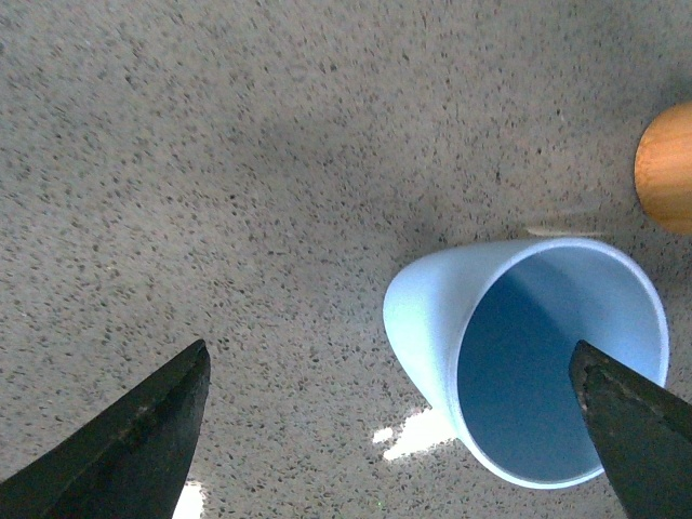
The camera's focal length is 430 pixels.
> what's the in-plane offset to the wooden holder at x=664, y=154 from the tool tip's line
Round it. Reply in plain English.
Shift it 17 centimetres right and 0 centimetres up.
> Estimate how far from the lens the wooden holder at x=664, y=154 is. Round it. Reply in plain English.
That's 24 centimetres.
